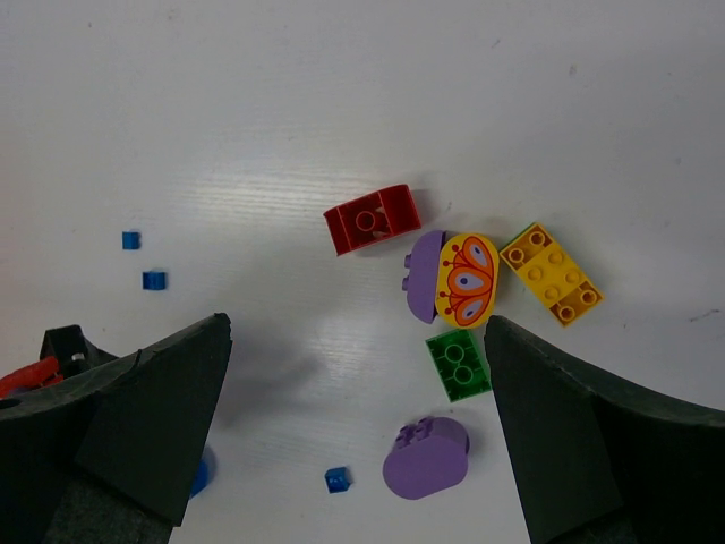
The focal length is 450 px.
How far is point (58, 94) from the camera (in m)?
0.398
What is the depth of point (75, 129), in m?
0.397
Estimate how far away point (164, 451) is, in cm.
10.5
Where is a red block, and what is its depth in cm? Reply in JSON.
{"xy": [383, 214], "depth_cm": 29.8}
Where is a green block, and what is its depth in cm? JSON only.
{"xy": [465, 373], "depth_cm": 31.2}
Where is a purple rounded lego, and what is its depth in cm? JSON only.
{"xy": [426, 464], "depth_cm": 31.0}
